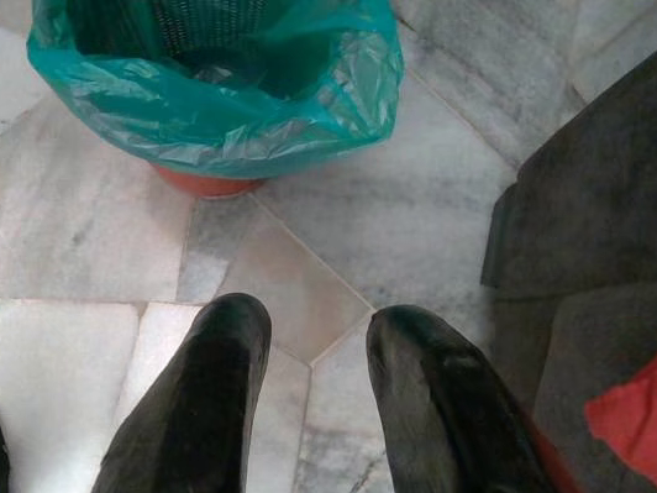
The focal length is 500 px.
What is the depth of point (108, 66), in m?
0.387
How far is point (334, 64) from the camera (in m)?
0.410
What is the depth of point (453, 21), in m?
0.722
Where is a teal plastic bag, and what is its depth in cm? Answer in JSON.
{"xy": [246, 67], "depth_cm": 64.0}
